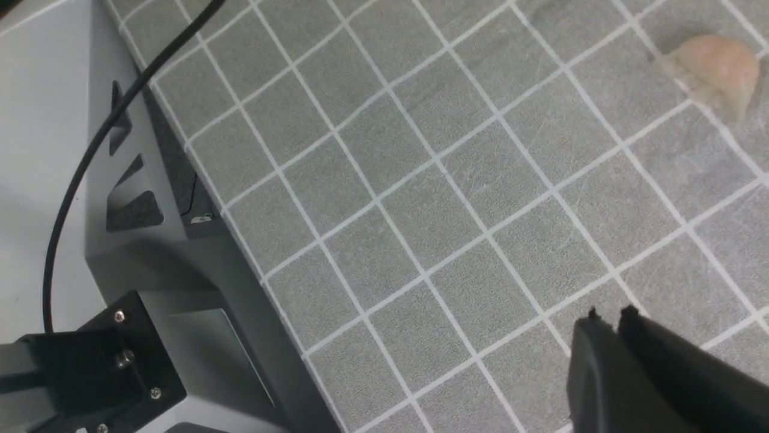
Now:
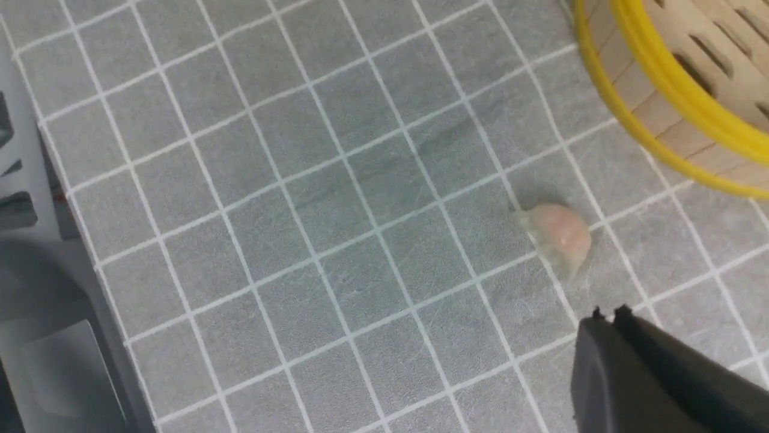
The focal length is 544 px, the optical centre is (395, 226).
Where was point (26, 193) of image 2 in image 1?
[151, 192]
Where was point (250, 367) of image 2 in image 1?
[388, 281]
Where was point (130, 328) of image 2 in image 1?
[263, 264]
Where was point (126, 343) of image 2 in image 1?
[262, 280]
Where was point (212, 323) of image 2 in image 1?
[343, 245]
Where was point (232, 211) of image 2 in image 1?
[343, 129]
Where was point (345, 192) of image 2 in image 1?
[457, 83]
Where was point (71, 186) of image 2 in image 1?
[187, 137]
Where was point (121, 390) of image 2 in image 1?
[263, 367]
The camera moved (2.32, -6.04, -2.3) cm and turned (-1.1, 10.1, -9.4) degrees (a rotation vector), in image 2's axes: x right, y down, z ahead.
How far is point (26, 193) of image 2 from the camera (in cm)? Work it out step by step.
In image 1: (151, 192)
Lens distortion: small
Corrected for the turn = (151, 192) rotated by (1.1, -10.1, 9.4) degrees = (35, 126)
Shift in y = 126 − 193 = -67 px
Pixels from centre = 126 − 226 = -100 px
Depth = (focal length × move down − pixels from centre × move ahead) / shift = (544 × (-6.04) − (-100) × (-2.3)) / (-67) = (-3285.76 − 230) / (-67) = -3515.76 / (-67) = 52.5 cm
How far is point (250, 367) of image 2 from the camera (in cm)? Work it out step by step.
In image 1: (388, 281)
Lens distortion: small
Corrected for the turn = (388, 281) rotated by (1.1, -10.1, 9.4) degrees = (283, 262)
Shift in y = 262 − 367 = -105 px
Pixels from centre = 262 − 226 = 36 px
Depth = (focal length × move down − pixels from centre × move ahead) / shift = (544 × (-6.04) − 36 × (-2.3)) / (-105) = (-3285.76 − (-82.8)) / (-105) = -3202.96 / (-105) = 30.5 cm
